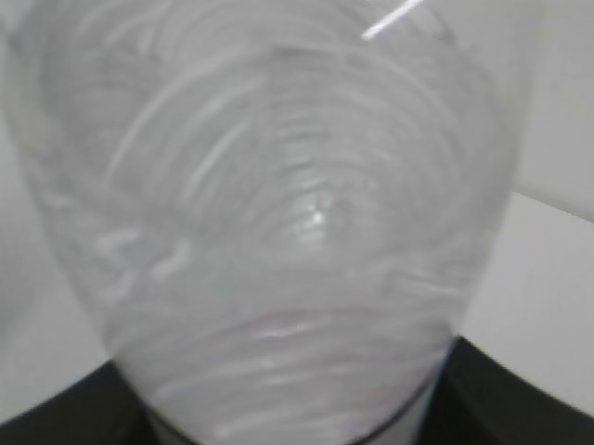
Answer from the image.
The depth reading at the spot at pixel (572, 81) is 14.9in.
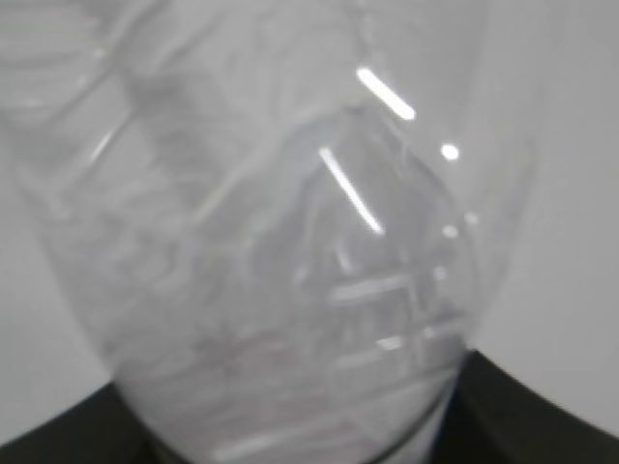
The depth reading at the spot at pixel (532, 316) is 12.6in.
